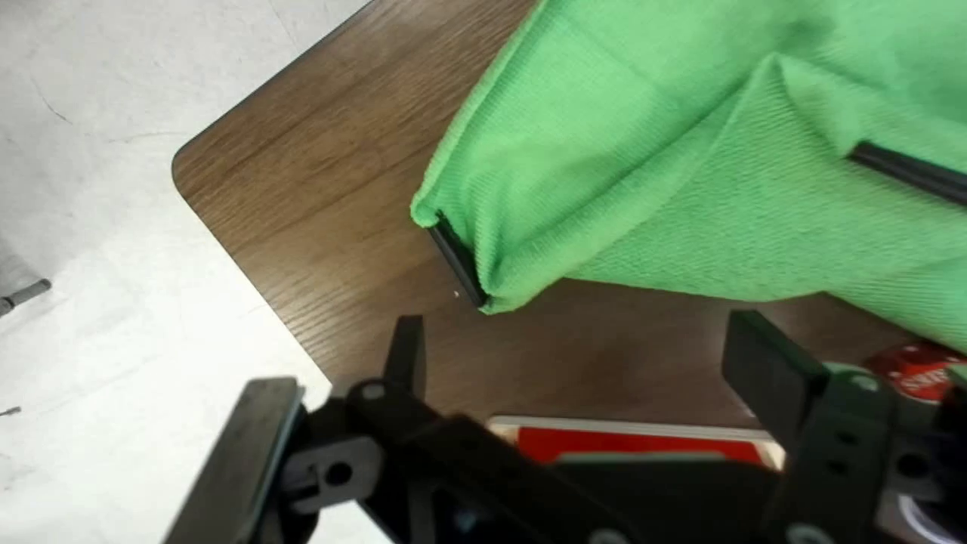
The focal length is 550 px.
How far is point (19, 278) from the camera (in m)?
1.240
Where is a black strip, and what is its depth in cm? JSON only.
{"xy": [457, 260], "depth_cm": 26.1}
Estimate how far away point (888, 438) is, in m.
0.091
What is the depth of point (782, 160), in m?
0.230
